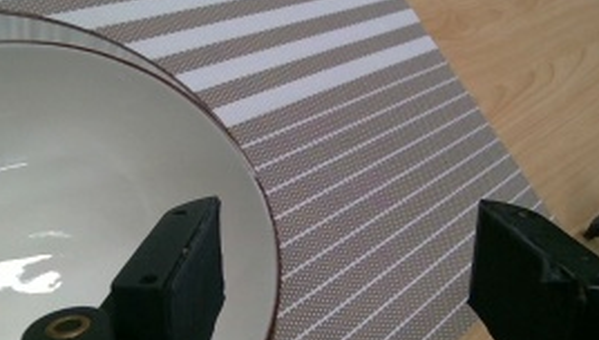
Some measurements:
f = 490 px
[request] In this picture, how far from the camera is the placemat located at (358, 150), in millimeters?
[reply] It's about 271 mm away.
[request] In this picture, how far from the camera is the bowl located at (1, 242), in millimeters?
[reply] It's about 173 mm away.
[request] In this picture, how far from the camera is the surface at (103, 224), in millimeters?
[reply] It's about 189 mm away.
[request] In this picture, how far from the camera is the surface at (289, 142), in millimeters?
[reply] It's about 252 mm away.
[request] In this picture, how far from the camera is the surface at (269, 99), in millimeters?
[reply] It's about 258 mm away.
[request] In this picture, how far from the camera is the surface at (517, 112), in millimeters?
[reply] It's about 356 mm away.
